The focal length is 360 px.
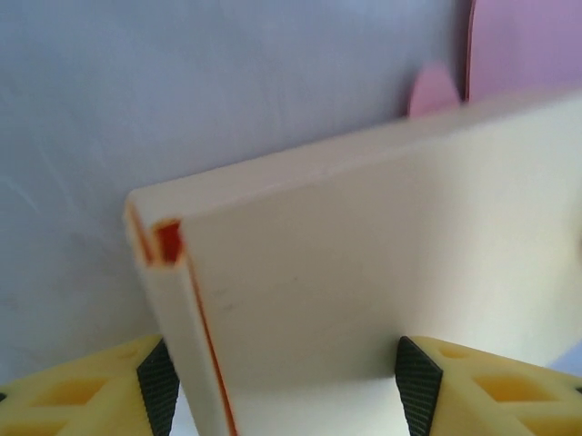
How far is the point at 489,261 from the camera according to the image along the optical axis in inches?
3.94

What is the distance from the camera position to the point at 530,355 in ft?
0.42

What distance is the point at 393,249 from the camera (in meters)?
0.08

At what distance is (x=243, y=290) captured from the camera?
2.63 inches

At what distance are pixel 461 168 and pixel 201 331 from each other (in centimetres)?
7.0

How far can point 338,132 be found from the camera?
0.390ft

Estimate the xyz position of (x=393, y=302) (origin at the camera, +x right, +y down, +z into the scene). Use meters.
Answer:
(0.026, 0.020, 0.085)

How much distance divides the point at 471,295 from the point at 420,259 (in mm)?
27

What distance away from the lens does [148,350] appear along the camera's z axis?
0.08m

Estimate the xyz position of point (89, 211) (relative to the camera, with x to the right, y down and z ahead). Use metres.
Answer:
(-0.046, -0.002, 0.083)

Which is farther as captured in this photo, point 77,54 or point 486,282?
point 486,282

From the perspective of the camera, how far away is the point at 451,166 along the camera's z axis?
3.31 inches

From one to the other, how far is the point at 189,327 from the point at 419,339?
54 mm

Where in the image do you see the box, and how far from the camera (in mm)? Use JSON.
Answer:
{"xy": [346, 273], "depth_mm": 77}

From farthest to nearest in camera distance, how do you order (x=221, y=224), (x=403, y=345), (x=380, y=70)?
(x=380, y=70)
(x=403, y=345)
(x=221, y=224)

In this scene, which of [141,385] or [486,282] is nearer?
[141,385]

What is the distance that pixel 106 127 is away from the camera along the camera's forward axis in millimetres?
80
